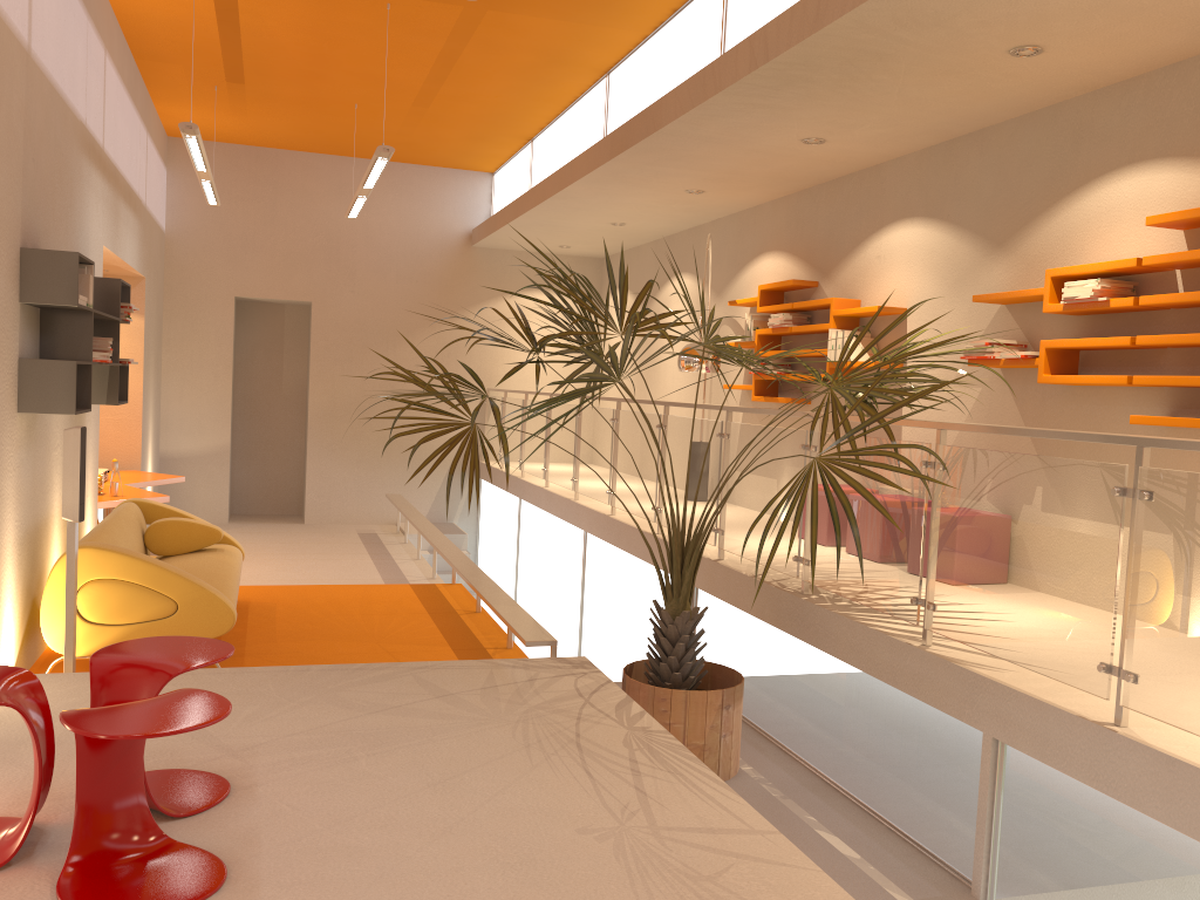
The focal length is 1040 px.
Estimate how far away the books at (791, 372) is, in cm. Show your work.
Endpoints: (774, 371), (806, 373)
Real size ≈ 24.3 cm
Apparent size = √((806 − 774)² + (373 − 371)²) = 32 px
Depth = focal length × real size / apparent size = 1040 × 24.3 / 32 = 789.8 cm
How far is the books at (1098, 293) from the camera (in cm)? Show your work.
Endpoints: (1067, 292), (1134, 292)
Real size ≈ 32.8 cm
Apparent size = 1134 − 1067 = 67 px
Depth = focal length × real size / apparent size = 1040 × 32.8 / 67 = 509.1 cm
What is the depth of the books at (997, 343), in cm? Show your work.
Endpoints: (974, 342), (1027, 344)
Real size ≈ 29.2 cm
Apparent size = √((1027 − 974)² + (344 − 342)²) = 53 px
Depth = focal length × real size / apparent size = 1040 × 29.2 / 53 = 573.0 cm
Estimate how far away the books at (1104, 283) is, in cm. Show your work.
Endpoints: (1064, 282), (1135, 282)
Real size ≈ 34.3 cm
Apparent size = 1135 − 1064 = 71 px
Depth = focal length × real size / apparent size = 1040 × 34.3 / 71 = 502.4 cm
